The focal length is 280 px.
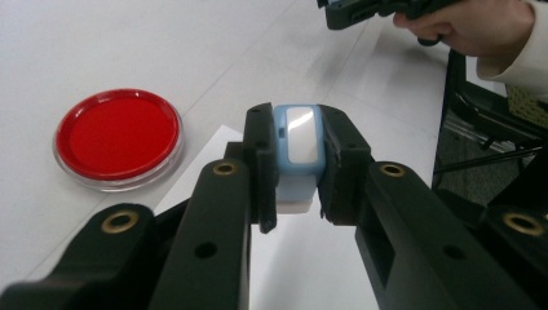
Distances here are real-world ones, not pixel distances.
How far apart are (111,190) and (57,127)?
5.5cm

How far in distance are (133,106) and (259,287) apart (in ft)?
0.496

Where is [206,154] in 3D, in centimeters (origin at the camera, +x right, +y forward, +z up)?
(-5.0, 20.5, 0.1)

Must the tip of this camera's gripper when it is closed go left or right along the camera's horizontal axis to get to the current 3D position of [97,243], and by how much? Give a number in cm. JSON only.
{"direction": "left", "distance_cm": 3.9}

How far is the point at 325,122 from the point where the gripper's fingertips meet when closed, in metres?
0.017

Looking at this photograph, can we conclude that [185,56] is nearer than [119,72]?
No

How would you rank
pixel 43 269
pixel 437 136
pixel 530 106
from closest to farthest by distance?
pixel 43 269, pixel 437 136, pixel 530 106

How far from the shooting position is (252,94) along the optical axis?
9.75 inches

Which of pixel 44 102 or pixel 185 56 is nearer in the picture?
pixel 44 102

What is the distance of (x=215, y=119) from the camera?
22.5cm

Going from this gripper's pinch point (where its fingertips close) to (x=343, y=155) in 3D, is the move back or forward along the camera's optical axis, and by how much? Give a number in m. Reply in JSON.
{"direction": "back", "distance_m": 0.025}

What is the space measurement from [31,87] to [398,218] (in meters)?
0.270

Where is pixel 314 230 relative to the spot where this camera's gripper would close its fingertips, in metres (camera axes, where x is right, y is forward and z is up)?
(0.022, 0.079, -0.055)

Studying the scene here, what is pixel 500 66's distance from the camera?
0.935 feet

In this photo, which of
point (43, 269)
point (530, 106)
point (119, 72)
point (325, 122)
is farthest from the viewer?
point (530, 106)

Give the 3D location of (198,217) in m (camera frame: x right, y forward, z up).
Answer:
(-0.016, 0.061, -0.014)

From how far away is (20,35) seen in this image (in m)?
0.241

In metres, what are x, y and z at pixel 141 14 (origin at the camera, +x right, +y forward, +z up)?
(-0.137, 0.286, 0.145)

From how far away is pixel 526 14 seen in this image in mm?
240

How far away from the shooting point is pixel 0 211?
0.161 metres

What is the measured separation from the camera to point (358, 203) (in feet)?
0.291

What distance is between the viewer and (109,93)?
7.91 inches

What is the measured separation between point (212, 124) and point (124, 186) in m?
0.078

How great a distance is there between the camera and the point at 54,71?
0.225 metres

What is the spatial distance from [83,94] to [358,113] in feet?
0.755

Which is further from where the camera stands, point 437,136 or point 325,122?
point 437,136

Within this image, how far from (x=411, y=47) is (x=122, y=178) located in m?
0.340
